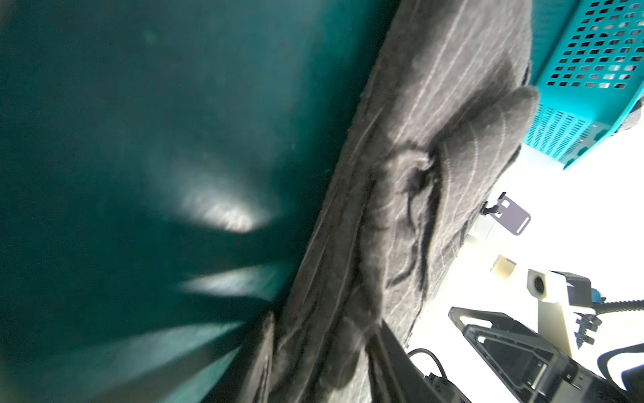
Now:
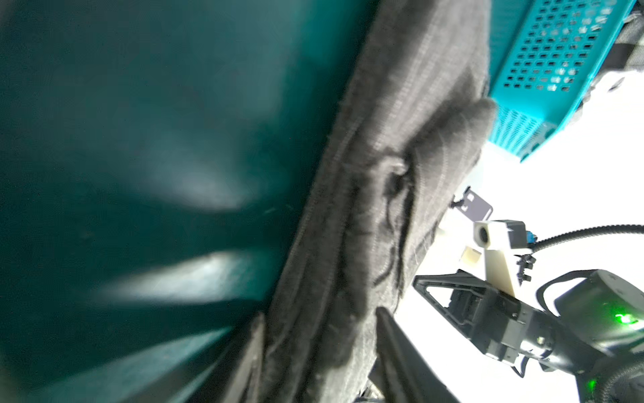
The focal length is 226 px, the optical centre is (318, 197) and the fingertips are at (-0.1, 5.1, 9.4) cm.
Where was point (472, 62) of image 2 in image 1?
[510, 46]
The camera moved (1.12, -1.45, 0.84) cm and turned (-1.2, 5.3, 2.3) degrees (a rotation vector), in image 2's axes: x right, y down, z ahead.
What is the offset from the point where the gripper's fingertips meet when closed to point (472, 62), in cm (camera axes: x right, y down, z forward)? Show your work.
Same point in image 1: (510, 46)
Lens distortion: small, but non-square pixels can throw off triangulation
Estimated depth ~ 9.0 cm
Right of the camera ~ 6.1 cm
Down from the camera ~ -5.0 cm
From the fingertips = (right, down, depth) - fingertips = (6.1, -5.0, 9.0) - (-0.1, 5.1, 9.4) = (6.2, -10.1, -0.4) cm
Between the fingers? no
